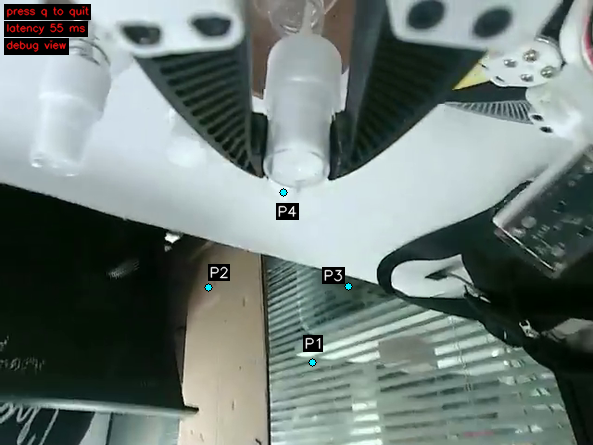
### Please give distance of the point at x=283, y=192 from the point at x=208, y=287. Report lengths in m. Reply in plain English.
Straight-line distance, the point at x=283, y=192 to the point at x=208, y=287: 0.991 m.

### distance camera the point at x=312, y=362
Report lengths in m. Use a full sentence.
The picture puts the point at x=312, y=362 at a depth of 1.012 m.

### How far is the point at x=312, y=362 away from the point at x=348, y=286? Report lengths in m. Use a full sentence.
distance from the point at x=312, y=362 to the point at x=348, y=286 is roughly 0.204 m

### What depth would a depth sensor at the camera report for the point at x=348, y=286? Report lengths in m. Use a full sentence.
In this image, the depth of the point at x=348, y=286 is roughly 1.005 m.

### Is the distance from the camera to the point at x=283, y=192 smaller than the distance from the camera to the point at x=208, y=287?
Yes.

